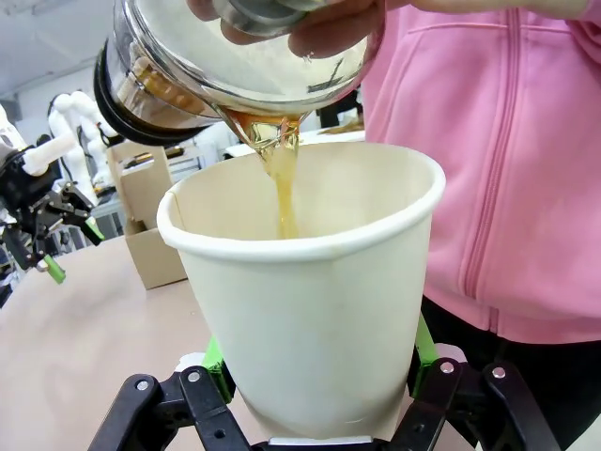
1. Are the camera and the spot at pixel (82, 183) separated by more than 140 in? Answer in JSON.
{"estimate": false}
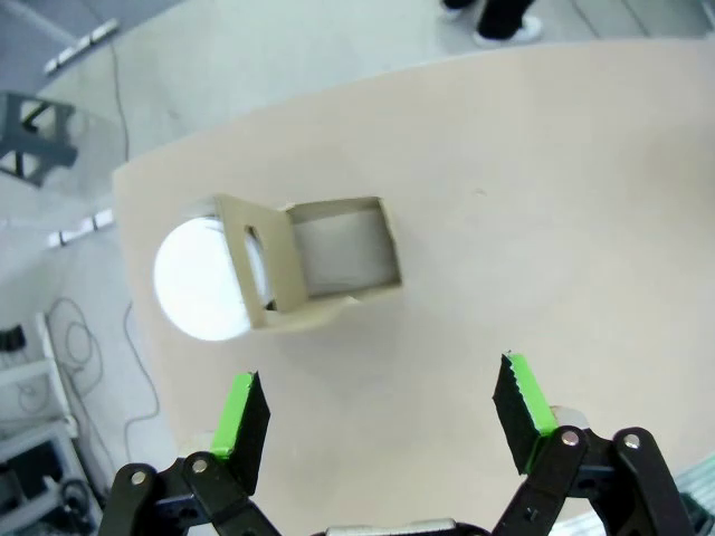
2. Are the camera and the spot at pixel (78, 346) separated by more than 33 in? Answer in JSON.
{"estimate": true}
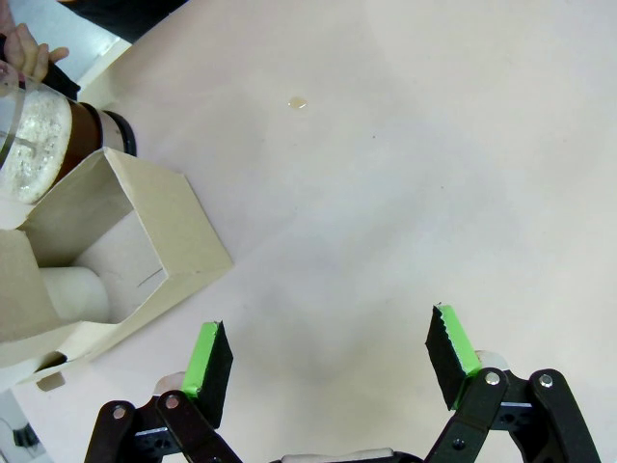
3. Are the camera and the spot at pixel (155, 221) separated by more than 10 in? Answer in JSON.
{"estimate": false}
